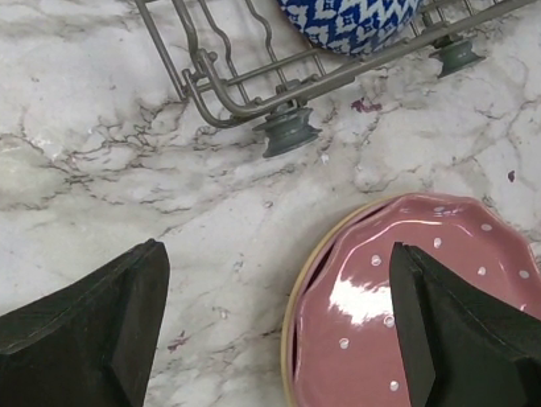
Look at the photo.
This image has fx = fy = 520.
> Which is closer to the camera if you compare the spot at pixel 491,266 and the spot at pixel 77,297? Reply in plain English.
The spot at pixel 77,297 sits closer.
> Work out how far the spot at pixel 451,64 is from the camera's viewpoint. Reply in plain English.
About 28.9 centimeters from the camera.
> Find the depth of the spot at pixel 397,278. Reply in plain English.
Somewhere near 14.3 centimeters.
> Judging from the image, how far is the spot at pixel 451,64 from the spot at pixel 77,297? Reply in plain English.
About 25.4 centimeters apart.
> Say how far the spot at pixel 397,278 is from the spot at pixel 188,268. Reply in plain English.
Looks like 20.2 centimeters.
